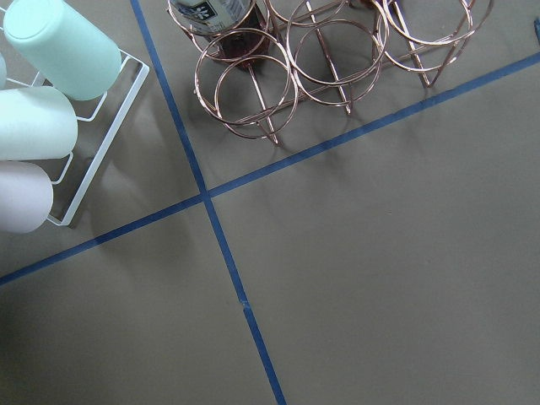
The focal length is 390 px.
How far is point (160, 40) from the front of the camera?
484 mm

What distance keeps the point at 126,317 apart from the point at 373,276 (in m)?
0.297

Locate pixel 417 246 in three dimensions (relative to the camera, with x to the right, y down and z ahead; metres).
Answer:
(0.157, 0.045, 0.421)

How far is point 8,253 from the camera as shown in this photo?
1.670 feet

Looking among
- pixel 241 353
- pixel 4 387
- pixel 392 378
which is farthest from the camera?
pixel 4 387

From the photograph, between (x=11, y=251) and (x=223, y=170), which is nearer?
(x=223, y=170)

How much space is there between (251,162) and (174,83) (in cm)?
13.8

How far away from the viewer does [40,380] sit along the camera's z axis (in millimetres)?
493

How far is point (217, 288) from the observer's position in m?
0.458

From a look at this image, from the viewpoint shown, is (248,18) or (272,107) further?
(272,107)

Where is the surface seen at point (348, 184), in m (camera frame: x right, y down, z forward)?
(0.087, -0.023, 0.436)

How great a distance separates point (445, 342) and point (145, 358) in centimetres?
34.0

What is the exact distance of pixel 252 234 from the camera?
453 mm

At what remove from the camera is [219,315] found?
456 millimetres

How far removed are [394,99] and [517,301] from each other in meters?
0.247

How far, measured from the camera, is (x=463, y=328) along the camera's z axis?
16.10 inches

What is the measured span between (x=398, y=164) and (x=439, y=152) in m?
0.043

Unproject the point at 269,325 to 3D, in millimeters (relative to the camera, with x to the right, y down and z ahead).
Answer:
(-1, 137, 445)

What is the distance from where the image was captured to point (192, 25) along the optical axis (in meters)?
0.361

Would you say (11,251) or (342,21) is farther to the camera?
(11,251)

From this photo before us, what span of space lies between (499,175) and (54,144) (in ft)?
1.485

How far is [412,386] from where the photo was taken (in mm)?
416

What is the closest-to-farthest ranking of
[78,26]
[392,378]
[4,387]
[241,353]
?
[78,26] < [392,378] < [241,353] < [4,387]
